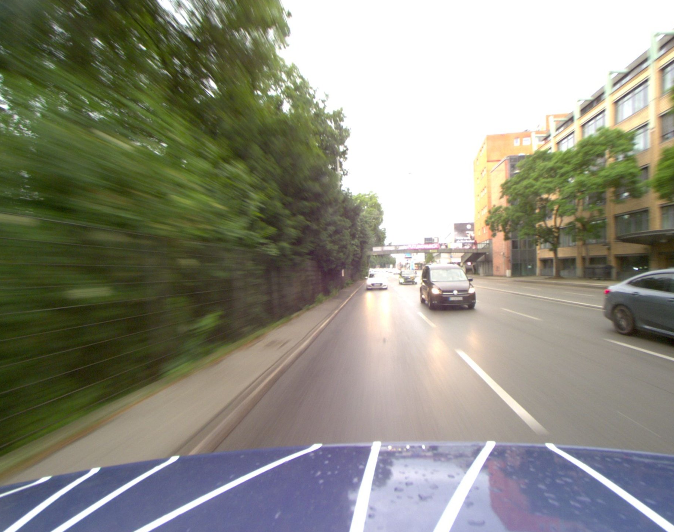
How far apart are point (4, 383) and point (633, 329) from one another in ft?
31.8

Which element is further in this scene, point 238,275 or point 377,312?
point 377,312

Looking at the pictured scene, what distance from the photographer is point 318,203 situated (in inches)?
429

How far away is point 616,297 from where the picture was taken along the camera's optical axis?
667cm

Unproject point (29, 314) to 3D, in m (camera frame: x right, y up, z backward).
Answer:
(-3.12, -0.51, -3.90)

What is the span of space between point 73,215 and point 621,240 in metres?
36.9

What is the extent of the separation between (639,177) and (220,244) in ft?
106

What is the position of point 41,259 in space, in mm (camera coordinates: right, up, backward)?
(-3195, 57, -4149)

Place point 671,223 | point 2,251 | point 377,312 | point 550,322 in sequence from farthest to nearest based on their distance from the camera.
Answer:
1. point 671,223
2. point 377,312
3. point 550,322
4. point 2,251

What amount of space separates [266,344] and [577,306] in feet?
25.4

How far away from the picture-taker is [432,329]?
29.7 feet

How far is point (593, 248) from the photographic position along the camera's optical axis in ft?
119

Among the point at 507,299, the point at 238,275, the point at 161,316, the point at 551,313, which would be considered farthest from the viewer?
the point at 507,299

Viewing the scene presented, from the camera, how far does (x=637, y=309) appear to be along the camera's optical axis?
595 centimetres

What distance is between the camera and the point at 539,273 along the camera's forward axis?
50.1 metres

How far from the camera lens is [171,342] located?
5.22m

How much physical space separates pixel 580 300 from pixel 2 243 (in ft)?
34.5

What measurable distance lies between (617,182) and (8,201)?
121 ft

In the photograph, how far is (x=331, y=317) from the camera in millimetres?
11529

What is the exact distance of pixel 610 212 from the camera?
33.0 meters

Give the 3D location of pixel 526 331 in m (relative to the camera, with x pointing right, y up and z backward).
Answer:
(4.89, -1.68, -8.03)

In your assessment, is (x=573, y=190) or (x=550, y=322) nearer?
(x=550, y=322)

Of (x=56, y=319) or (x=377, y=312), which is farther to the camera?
(x=377, y=312)
